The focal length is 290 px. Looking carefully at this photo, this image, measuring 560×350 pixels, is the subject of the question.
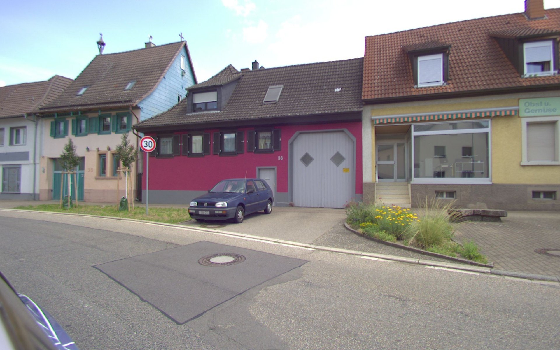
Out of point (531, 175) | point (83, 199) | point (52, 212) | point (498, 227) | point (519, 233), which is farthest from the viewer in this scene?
point (83, 199)

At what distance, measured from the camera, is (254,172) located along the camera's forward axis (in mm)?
15188

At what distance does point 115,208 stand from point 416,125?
15.3 m

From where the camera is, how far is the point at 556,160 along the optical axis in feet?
36.7

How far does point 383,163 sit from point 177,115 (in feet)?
39.3

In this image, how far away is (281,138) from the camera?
14.8m

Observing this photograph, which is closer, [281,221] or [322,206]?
[281,221]

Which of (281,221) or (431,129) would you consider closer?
(281,221)

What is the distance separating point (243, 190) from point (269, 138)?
414 centimetres

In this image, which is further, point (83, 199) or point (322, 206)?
point (83, 199)

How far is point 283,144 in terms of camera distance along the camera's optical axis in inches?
580

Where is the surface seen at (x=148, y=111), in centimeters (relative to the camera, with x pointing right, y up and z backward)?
(-823, 394, -1890)

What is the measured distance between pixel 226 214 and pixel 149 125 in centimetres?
1043

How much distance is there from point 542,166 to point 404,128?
5182mm

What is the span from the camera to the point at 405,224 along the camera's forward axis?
6.49 metres

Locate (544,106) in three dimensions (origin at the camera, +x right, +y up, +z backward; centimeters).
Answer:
(1036, 254, -1119)

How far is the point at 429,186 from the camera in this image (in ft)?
40.6

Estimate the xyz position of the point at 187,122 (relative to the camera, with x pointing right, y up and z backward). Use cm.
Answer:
(-480, 274, -1593)

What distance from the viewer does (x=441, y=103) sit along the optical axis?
12.4 meters

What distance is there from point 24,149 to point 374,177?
2416 centimetres

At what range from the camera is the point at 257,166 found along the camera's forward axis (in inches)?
597

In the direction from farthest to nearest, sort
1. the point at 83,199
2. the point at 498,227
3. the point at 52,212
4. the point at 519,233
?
the point at 83,199
the point at 52,212
the point at 498,227
the point at 519,233

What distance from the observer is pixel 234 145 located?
15.8 m
